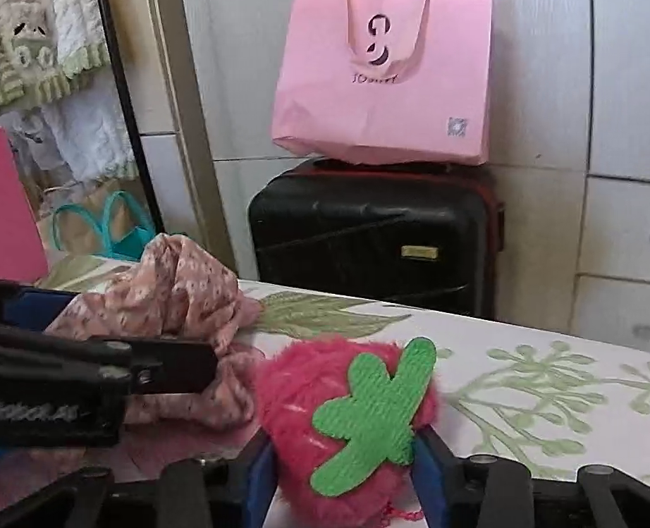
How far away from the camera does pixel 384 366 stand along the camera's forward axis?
139 mm

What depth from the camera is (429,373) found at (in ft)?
0.458

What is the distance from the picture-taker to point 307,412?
0.132 meters

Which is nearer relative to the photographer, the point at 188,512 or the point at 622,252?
the point at 188,512

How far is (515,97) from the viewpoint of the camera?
766 mm

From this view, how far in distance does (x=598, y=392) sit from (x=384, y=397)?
0.111m

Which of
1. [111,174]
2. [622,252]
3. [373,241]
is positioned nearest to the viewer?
[373,241]

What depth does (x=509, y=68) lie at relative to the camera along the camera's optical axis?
2.449 ft

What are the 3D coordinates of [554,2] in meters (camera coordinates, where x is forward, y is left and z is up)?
(0.666, -0.336, 0.403)

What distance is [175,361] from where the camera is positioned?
0.168m

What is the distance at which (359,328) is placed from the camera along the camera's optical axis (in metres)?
0.243

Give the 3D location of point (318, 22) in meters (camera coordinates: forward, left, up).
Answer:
(0.745, 0.013, 0.371)

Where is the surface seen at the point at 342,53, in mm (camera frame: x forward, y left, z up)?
(730, -23, 311)

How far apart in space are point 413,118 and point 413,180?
89 millimetres

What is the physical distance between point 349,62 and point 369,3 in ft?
0.323

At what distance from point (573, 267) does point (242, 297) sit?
2.540ft

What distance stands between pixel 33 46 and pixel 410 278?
90.7 cm

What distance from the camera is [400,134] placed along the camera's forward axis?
2.304ft

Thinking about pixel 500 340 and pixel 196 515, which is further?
pixel 500 340

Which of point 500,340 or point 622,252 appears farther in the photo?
point 622,252

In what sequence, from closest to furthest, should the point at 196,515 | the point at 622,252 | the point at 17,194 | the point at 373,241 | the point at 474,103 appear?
the point at 196,515, the point at 17,194, the point at 474,103, the point at 373,241, the point at 622,252

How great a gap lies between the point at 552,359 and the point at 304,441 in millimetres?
132

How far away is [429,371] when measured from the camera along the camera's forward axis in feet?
0.459
